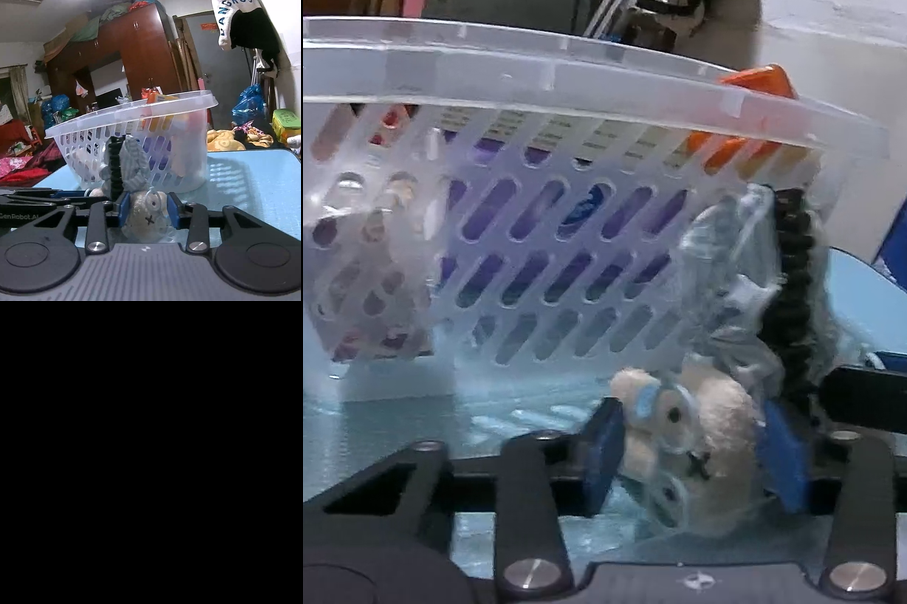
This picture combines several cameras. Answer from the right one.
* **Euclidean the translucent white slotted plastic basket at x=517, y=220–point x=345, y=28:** 186 millimeters.
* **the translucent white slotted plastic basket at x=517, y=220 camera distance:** 177 millimeters.
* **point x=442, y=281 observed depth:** 179 millimeters.
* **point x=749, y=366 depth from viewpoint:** 143 millimeters.
